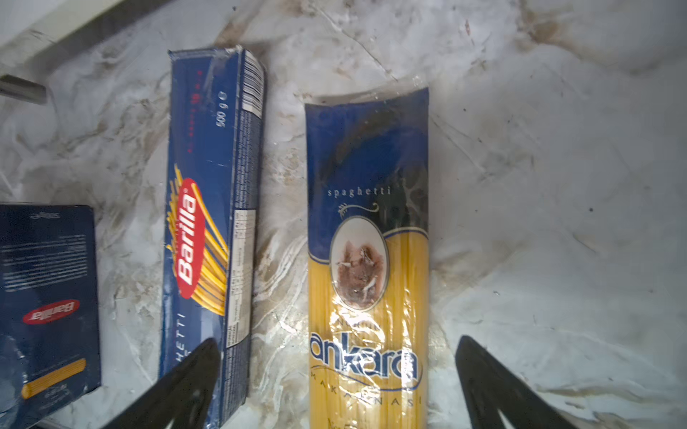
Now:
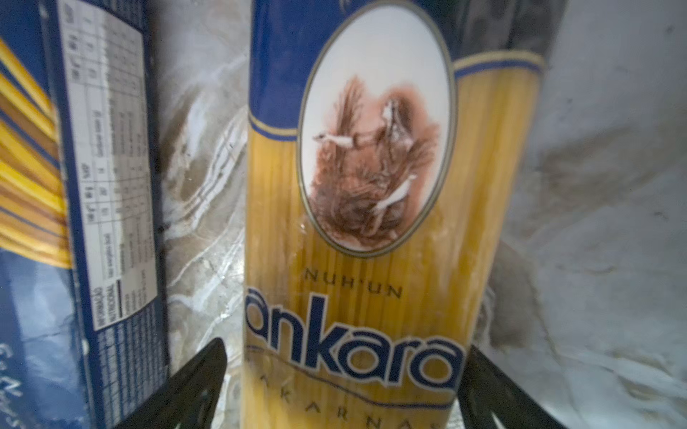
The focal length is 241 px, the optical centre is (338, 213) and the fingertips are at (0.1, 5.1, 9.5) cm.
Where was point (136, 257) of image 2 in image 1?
[244, 311]
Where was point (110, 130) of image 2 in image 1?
[243, 254]
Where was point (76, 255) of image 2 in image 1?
[226, 309]
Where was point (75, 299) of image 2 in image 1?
[222, 330]
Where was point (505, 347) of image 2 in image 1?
[435, 368]
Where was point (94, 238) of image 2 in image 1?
[232, 301]
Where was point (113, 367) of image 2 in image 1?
[230, 370]
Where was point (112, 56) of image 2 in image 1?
[247, 225]
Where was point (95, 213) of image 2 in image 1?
[234, 290]
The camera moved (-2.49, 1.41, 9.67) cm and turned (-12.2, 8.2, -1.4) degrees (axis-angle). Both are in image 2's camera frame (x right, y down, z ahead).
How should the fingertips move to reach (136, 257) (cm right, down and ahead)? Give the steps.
In image 1: (244, 311)
Lens distortion: small
Without the rotation = (244, 311) rotated by (12.2, -8.2, 1.4) degrees = (207, 257)
Shift in x = 207 − 136 = 71 px
Pixels from centre = 207 − 338 = -131 px
Depth = (focal length × move right − pixels from centre × move ahead) ÷ shift = (241 × (-2.49) − (-131) × 9.67) ÷ 71 = (-600.09 − (-1266.77)) ÷ 71 = 666.68 ÷ 71 = 9.4 cm
Right of the camera = (x − centre x) × depth ÷ focal length = (136 − 338) × 9.4 ÷ 241 = -7.9 cm
Down from the camera = (y − centre y) × depth ÷ focal length = (257 − 213) × 9.4 ÷ 241 = 1.7 cm
From the fingertips = (right, down, depth) − fingertips = (-7.9, 1.7, 9.4) − (0.1, 5.1, 9.5) = (-8.0, -3.4, -0.1) cm
Between the fingers? no
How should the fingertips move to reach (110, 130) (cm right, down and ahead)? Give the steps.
In image 1: (243, 254)
Lens distortion: small
Without the rotation = (243, 254) rotated by (12.2, -8.2, 1.4) degrees = (202, 200)
Shift in x = 202 − 110 = 92 px
Pixels from centre = 202 − 338 = -136 px
Depth = (focal length × move right − pixels from centre × move ahead) ÷ shift = (241 × (-2.49) − (-136) × 9.67) ÷ 92 = (-600.09 − (-1315.12)) ÷ 92 = 715.03 ÷ 92 = 7.8 cm
Right of the camera ≈ -7.4 cm
Down from the camera ≈ -2.5 cm
From the fingertips = (right, down, depth) − fingertips = (-7.4, -2.5, 7.8) − (0.1, 5.1, 9.5) = (-7.5, -7.6, -1.7) cm
Between the fingers? no
